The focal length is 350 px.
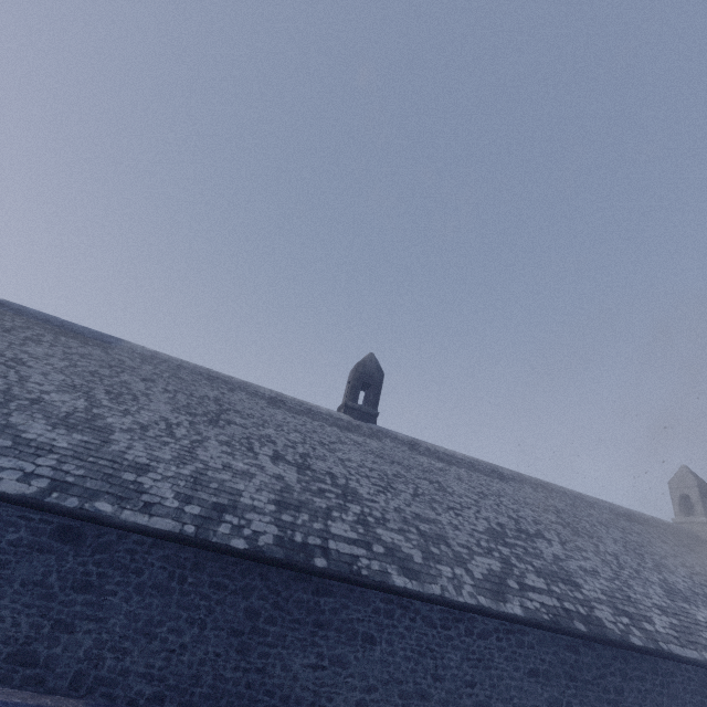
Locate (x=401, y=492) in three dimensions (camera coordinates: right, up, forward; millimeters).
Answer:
(1797, -5184, 13219)

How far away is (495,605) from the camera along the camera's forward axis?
31.4 ft

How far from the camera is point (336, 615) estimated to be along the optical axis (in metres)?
8.34

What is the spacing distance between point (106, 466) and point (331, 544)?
6022mm

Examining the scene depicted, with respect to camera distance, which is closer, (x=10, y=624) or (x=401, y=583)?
(x=10, y=624)

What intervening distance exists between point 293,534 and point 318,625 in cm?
203

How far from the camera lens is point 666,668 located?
1052cm

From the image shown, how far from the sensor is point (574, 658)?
9.75 meters

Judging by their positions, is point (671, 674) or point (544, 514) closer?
point (671, 674)

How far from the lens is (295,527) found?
30.8 feet

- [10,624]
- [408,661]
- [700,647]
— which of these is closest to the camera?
[10,624]

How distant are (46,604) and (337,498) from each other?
6.97 m

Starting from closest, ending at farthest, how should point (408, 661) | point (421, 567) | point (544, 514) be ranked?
point (408, 661)
point (421, 567)
point (544, 514)

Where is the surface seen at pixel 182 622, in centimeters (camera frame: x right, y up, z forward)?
(-358, -564, 741)

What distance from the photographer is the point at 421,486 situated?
14.2m

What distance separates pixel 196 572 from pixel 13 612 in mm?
3149

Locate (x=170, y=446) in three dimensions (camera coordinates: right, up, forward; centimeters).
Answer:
(-535, -273, 1034)

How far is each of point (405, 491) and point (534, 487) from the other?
9321 millimetres

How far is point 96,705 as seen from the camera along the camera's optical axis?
21.2 feet

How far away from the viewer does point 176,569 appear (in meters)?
7.72

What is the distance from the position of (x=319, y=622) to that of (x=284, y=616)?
33.2 inches

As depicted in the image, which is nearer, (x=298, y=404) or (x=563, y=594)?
(x=563, y=594)

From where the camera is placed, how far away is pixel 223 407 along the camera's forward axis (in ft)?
45.2
